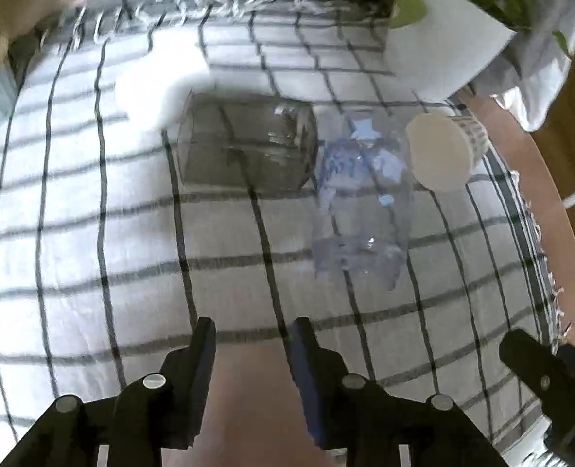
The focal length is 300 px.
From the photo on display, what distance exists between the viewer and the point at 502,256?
267mm

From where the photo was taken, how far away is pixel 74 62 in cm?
25.4

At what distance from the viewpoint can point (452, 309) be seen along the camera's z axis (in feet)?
0.76

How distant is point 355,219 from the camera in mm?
176

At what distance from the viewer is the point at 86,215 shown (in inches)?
7.80

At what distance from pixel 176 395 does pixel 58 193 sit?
22.4 centimetres

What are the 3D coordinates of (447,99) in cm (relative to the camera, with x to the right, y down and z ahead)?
(22.7, -18.7, 34.3)

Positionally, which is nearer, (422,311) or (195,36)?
(422,311)

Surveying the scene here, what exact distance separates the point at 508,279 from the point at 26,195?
1.607 ft

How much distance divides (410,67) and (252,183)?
0.844ft

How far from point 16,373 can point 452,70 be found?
52.6 centimetres

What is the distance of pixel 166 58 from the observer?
0.624 feet

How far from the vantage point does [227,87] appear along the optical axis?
26.7 cm

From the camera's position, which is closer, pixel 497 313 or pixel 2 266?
pixel 2 266

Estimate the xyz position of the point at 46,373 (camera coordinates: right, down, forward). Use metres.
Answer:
(-0.176, 0.103, 0.149)

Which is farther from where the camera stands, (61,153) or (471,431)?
(61,153)

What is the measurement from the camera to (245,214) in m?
0.23
